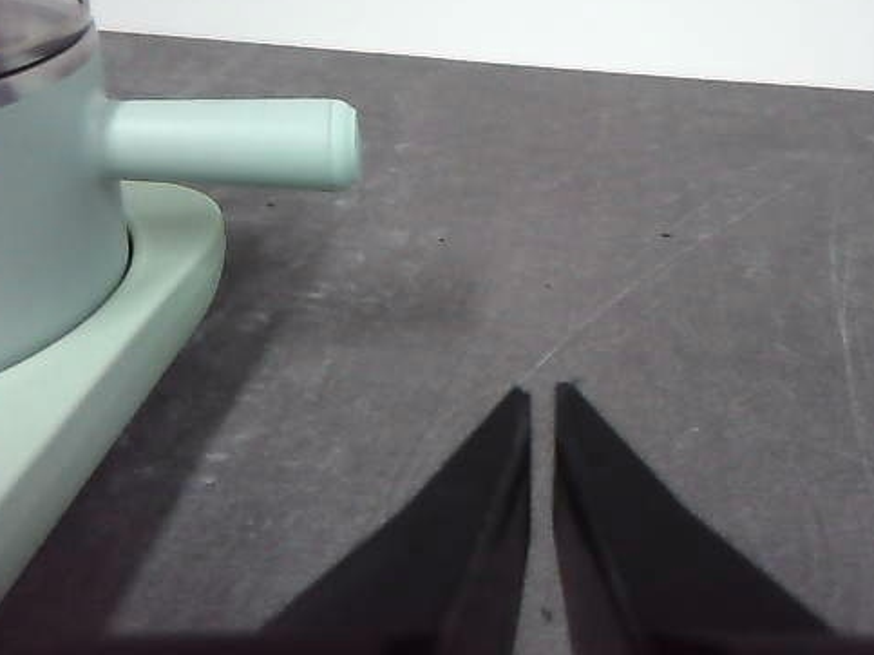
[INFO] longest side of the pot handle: 7.9 cm
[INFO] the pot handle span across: 2.8 cm
